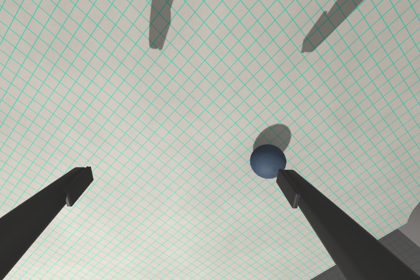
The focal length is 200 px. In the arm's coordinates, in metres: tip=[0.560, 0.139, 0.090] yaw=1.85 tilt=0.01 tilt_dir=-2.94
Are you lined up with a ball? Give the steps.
Ball: at (268, 161)
Where the gripper would land: (190, 126)
Offset right in the image ≈ 0.057 m
Offset up in the image ≈ -0.017 m
Image right, in the arm's axes = (cos(yaw), sin(yaw)) = (cos(1.85), sin(1.85)) = (-0.276, 0.961)
Image up, in the arm's axes = (-sin(yaw), cos(yaw)) = (-0.961, -0.276)
Move = offset right × image right + offset up × image up = 0.057 × (-0.276, 0.961) + (-0.017) × (-0.961, -0.276) = (0.001, 0.059) m
Goal = tip + move = (0.560, 0.139) + (0.001, 0.059) = (0.561, 0.198) m
Distance to move = √(0.001² + 0.059²) = 0.059 m
Lined up (within 0.02 m)? 0.059 ≥ 0.02, so no
